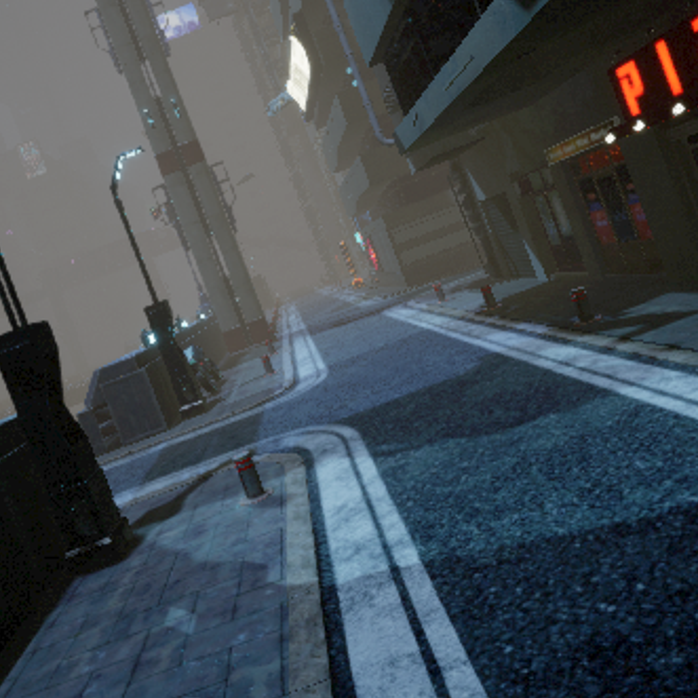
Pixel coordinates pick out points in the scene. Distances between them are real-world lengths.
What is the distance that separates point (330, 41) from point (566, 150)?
64.4ft

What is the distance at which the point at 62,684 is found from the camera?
555 cm

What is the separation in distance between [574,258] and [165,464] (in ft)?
35.1

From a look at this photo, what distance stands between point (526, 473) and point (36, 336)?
5574 mm

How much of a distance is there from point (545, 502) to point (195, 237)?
27.5 metres

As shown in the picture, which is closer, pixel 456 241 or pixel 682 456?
pixel 682 456

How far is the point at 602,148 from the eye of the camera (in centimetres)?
1309

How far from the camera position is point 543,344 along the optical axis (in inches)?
448

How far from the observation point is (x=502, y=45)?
7.75m

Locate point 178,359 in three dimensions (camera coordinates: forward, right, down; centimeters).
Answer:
(1669, -436, 22)

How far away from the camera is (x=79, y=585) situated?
7.73 meters

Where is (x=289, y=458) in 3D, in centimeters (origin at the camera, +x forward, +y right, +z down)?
(981, -90, 153)

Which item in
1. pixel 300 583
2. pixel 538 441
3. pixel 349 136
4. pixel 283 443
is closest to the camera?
pixel 300 583

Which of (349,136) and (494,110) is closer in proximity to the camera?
(494,110)

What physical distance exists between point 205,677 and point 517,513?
2.75m

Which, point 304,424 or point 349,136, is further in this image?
point 349,136

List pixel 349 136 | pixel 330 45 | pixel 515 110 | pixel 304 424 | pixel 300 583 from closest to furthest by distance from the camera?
1. pixel 300 583
2. pixel 304 424
3. pixel 515 110
4. pixel 330 45
5. pixel 349 136

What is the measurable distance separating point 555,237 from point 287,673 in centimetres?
1454

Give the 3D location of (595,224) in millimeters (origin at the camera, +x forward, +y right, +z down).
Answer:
(14589, 5042, -2664)

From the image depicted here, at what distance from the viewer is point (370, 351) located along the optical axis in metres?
17.2

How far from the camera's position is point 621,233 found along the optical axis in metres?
13.8

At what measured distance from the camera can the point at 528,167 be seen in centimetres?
1679

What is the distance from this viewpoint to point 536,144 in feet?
49.9
